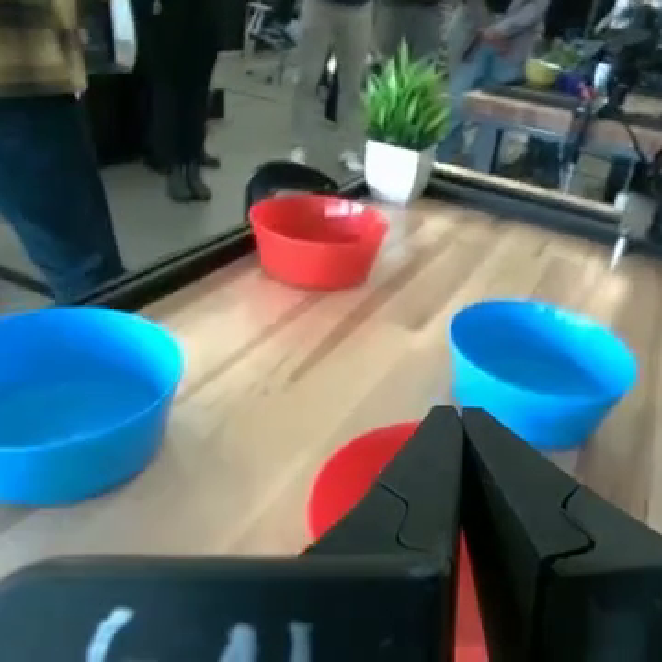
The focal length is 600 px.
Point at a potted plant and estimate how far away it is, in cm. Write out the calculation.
Pixel: (405, 103)
Edges: (406, 45), (406, 203)
Size in the image = 203 − 45 = 158 px
Physical size ≈ 18.3 cm
Distance = focal length × physical size / size in the image = 600 × 18.3 / 158 = 69.5 cm
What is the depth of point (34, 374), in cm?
33.3
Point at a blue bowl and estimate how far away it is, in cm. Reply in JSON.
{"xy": [34, 398], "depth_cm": 33.0}
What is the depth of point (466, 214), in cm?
74.5
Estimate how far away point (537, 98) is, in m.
1.759
